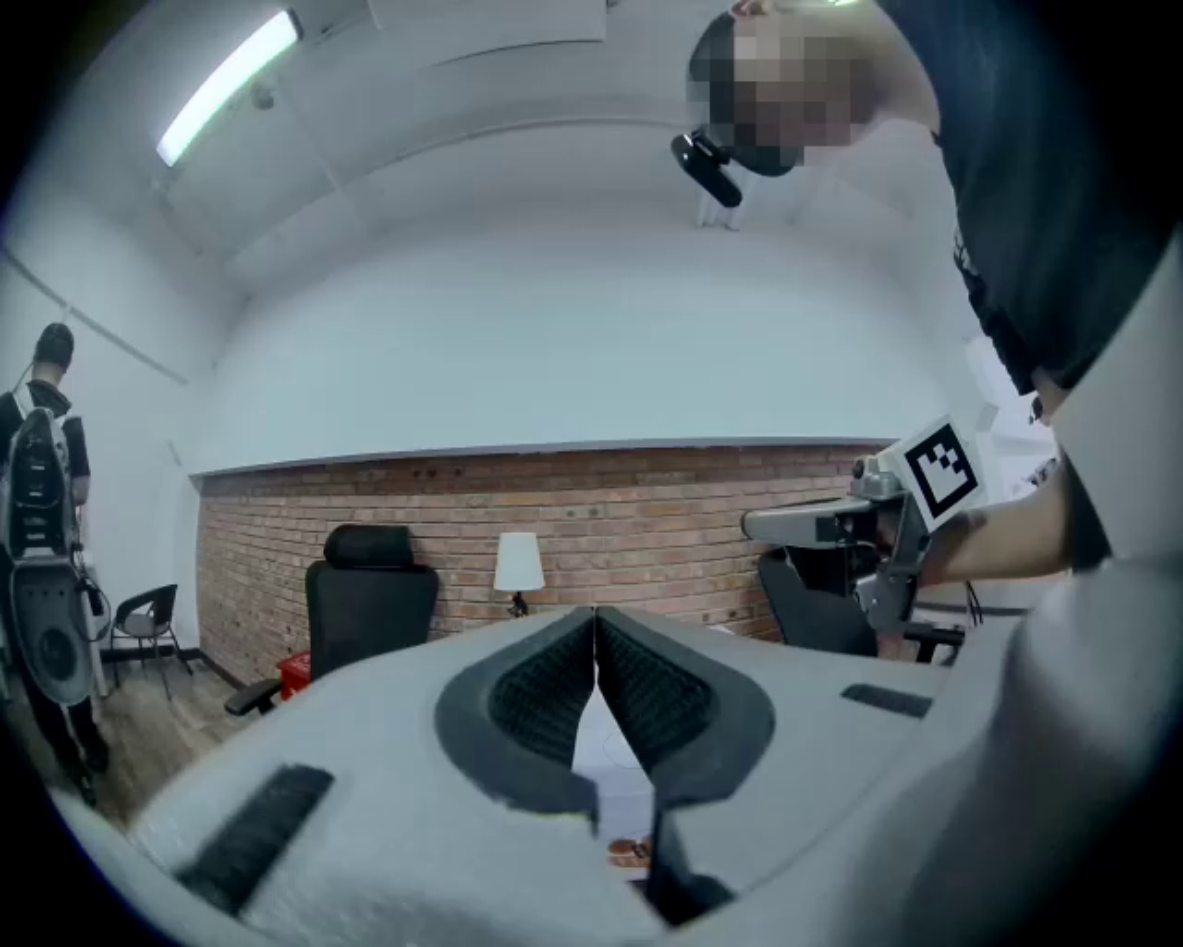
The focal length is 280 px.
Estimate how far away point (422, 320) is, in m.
1.095
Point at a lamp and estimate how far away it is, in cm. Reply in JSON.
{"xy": [520, 566], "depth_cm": 79.6}
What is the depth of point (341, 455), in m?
0.938
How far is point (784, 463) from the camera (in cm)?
106.7
